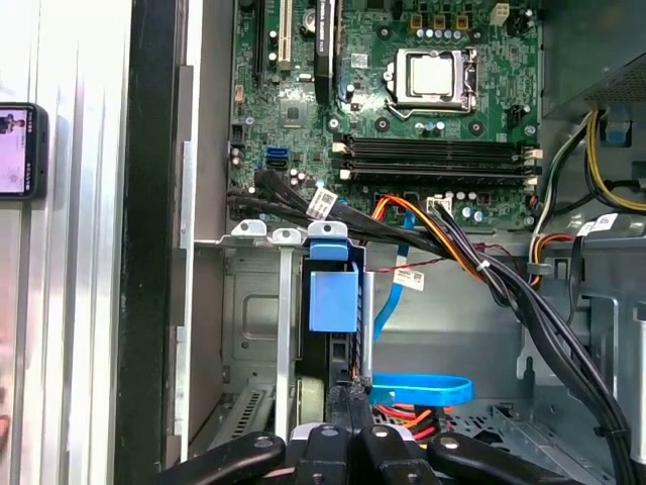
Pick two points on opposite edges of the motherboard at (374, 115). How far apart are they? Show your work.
Actual size ≈ 24.4 cm
Opposite edges: (232, 115), (538, 115)
Apparent size = 538 - 232 = 306 px
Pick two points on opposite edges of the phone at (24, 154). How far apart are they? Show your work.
Actual size ≈ 7.8 cm
Opposite edges: (24, 103), (24, 199)
Apparent size = 199 - 103 = 96 px
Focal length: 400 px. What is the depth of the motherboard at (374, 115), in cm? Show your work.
Distance = focal length · actual size / apparent size = 400 · 24.4 / 306 = 31.9 cm
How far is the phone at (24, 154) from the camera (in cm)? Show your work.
Distance = focal length · actual size / apparent size = 400 · 7.8 / 96 = 32.5 cm
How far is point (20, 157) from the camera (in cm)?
31.9
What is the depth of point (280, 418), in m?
0.175
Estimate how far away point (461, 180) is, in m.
0.299
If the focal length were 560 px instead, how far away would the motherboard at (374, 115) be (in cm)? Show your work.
Distance = focal length · actual size / apparent size = 560 · 24.4 / 306 = 44.7 cm
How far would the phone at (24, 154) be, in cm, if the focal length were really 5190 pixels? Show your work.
Distance = focal length · actual size / apparent size = 5190 · 7.8 / 96 = 421.7 cm
